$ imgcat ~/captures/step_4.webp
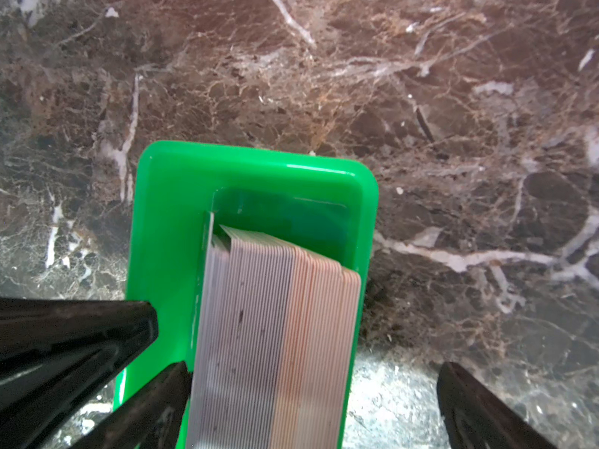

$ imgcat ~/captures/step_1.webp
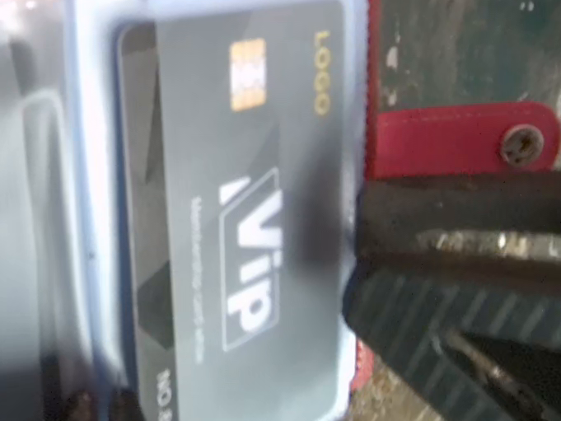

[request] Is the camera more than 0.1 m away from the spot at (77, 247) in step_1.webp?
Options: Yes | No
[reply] No
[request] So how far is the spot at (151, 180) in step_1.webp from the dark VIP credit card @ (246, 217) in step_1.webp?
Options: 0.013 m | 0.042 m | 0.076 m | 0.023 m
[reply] 0.023 m
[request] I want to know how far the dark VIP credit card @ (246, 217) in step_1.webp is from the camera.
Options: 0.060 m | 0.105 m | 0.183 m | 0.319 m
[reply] 0.105 m
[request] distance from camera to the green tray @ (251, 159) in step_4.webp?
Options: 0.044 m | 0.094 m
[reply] 0.094 m
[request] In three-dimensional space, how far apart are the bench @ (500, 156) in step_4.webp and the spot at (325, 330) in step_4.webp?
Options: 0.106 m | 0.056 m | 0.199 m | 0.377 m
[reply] 0.106 m
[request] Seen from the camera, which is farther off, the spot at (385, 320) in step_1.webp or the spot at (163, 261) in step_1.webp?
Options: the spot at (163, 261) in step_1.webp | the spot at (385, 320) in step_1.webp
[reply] the spot at (385, 320) in step_1.webp
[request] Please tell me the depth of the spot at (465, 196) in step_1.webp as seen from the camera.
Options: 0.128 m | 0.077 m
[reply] 0.128 m
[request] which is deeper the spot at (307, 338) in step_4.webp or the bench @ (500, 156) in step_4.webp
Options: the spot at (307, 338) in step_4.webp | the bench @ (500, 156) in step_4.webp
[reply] the bench @ (500, 156) in step_4.webp
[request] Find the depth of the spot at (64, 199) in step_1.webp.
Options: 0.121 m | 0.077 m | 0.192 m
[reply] 0.077 m
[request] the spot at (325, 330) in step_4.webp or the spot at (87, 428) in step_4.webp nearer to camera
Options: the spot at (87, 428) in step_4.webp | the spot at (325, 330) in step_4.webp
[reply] the spot at (325, 330) in step_4.webp
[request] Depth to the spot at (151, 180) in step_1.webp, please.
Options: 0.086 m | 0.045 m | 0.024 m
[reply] 0.086 m
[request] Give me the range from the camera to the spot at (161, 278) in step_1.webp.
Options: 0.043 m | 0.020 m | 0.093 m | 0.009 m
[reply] 0.093 m
